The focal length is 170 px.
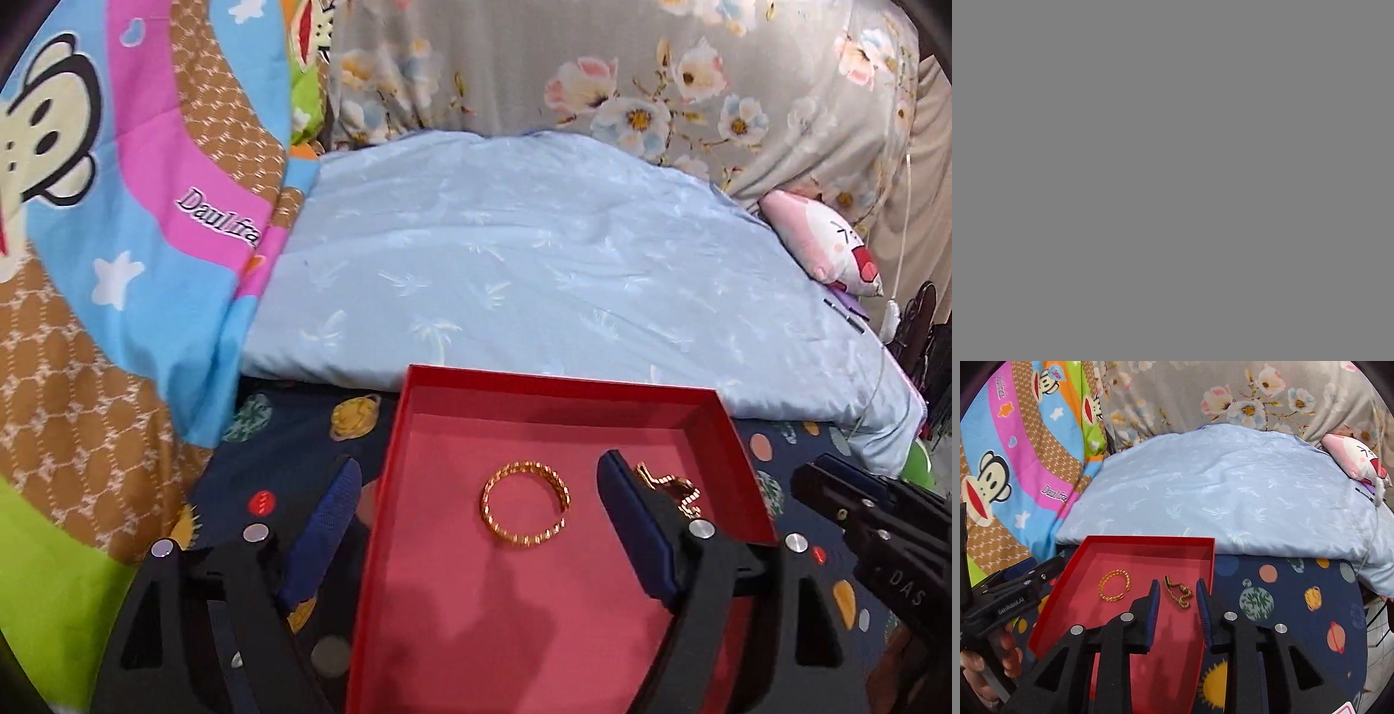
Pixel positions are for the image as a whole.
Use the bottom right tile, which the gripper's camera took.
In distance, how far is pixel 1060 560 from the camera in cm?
14.8

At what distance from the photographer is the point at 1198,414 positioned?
28.04 inches

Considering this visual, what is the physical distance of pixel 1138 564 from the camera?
28.6 centimetres

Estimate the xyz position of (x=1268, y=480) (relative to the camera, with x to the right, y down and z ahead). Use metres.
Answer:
(0.240, -0.168, 0.375)

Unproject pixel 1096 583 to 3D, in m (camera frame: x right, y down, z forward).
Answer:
(-0.145, 0.069, 0.270)

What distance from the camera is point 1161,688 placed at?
0.14 meters

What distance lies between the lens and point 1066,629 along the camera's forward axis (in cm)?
20.7

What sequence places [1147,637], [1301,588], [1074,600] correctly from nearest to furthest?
[1147,637]
[1301,588]
[1074,600]

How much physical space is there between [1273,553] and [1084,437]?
0.89m

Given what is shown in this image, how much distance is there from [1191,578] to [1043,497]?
50.3cm

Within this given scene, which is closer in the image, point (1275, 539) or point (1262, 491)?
point (1275, 539)

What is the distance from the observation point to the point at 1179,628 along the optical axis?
199 millimetres

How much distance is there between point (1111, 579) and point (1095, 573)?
0.04 m

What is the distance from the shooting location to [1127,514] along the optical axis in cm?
34.5

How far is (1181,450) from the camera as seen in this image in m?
0.63

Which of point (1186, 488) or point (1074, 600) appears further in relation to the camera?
point (1186, 488)

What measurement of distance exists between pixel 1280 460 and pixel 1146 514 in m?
0.54
